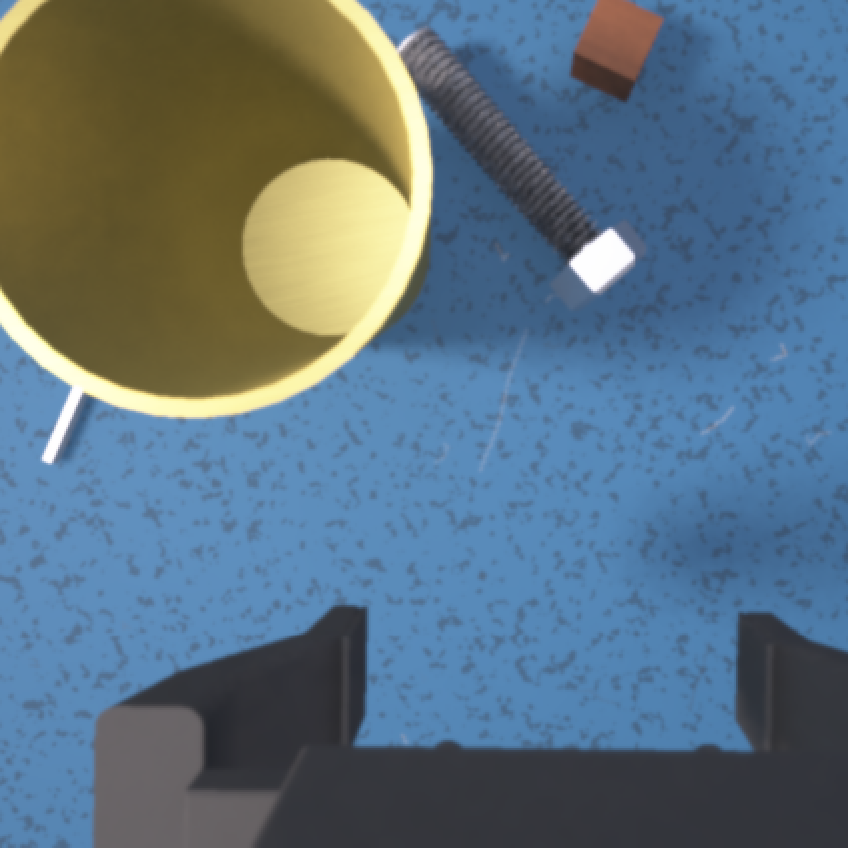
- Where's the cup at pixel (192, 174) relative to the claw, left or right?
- Left, that's it.
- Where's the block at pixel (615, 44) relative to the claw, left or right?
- Right, that's it.
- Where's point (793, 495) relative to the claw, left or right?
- Right, that's it.
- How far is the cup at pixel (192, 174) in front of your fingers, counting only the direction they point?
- 0.041 m ahead.
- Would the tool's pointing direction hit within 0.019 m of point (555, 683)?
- no
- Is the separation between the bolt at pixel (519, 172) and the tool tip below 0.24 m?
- yes
